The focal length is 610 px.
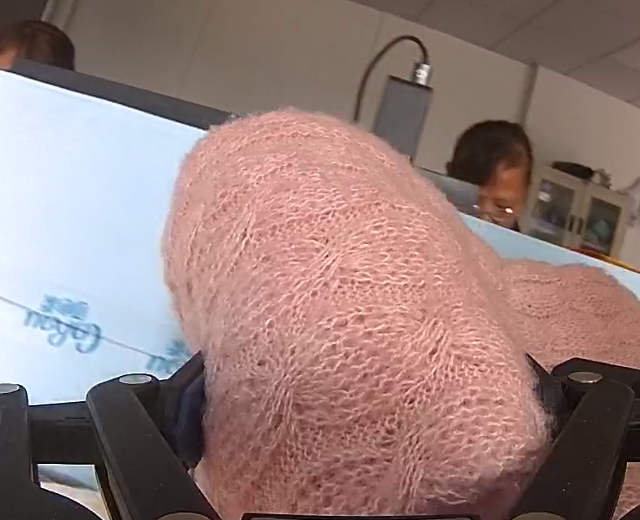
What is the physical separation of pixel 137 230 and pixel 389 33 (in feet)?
13.44

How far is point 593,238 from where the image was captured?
3991 millimetres

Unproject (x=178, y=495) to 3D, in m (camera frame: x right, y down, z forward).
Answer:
(-0.018, 0.030, 0.071)

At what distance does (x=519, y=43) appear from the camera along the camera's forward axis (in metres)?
3.87

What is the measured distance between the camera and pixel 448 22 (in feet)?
12.85

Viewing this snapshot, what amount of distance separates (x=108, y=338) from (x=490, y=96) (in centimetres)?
421.5

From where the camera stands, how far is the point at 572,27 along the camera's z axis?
3.35 m

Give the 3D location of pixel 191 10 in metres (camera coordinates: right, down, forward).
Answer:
(-0.920, -1.720, 3.927)

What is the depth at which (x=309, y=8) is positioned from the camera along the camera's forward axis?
3.99 m

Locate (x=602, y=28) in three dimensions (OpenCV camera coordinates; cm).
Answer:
(169.7, -137.7, 319.5)

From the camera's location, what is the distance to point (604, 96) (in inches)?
163.36

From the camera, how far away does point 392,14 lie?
160.10 inches

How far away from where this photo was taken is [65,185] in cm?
34.9

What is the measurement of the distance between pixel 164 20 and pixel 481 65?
2.30 meters

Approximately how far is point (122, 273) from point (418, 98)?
0.851 feet

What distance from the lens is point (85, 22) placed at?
3870 mm
